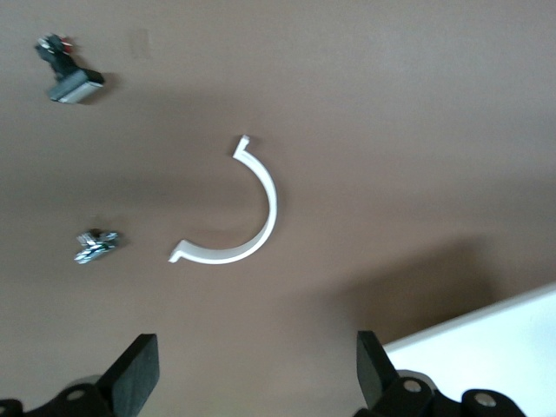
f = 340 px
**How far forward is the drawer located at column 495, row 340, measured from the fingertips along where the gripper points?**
18.2 cm

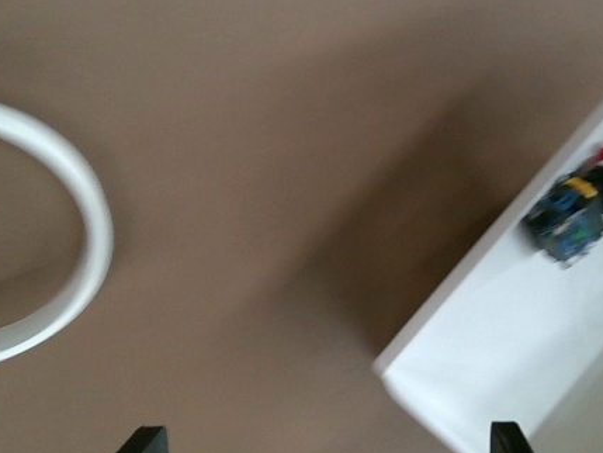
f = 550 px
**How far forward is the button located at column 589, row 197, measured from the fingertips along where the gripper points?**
15.4 cm

